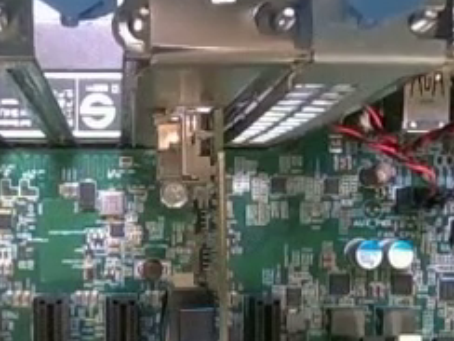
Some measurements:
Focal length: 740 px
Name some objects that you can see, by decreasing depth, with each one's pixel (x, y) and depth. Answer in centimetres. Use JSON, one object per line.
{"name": "cylindrical capacitor", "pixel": [365, 254], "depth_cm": 21.0}
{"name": "cylindrical capacitor", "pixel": [399, 254], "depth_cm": 20.9}

